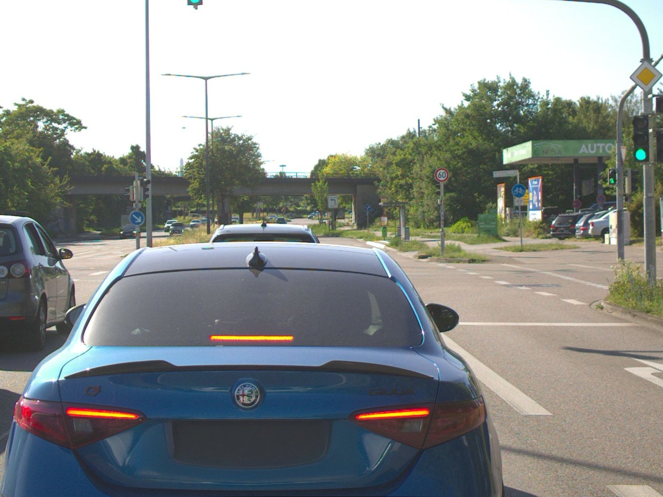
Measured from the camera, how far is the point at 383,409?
181 inches

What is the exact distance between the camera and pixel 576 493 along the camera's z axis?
8.11 metres

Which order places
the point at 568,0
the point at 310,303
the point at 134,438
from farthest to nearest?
the point at 568,0
the point at 310,303
the point at 134,438

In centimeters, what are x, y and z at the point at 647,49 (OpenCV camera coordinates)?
(548, -343, 2466)

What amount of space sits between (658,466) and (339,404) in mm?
4909

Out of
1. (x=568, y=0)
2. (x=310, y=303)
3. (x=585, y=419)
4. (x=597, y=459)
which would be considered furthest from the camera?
(x=568, y=0)

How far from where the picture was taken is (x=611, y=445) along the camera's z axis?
994 cm

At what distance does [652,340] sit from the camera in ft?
61.4

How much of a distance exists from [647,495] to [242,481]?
4048mm

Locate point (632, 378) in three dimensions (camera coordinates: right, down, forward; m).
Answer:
(3.03, 1.30, 14.34)

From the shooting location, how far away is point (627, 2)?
2468cm

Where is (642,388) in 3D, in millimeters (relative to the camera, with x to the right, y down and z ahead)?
(2915, 1301, 13358)

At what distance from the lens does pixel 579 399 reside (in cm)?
1243

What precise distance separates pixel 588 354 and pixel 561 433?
6.55 m

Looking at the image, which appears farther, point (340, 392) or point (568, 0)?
point (568, 0)

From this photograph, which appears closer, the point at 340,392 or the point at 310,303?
the point at 340,392

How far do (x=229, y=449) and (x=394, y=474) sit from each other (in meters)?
0.55

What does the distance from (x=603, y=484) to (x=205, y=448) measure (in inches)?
177

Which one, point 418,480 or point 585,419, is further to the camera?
point 585,419

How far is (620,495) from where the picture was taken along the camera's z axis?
806 centimetres

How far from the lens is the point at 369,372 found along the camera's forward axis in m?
4.86

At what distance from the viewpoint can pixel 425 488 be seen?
4612mm

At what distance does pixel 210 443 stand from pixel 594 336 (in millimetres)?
15346
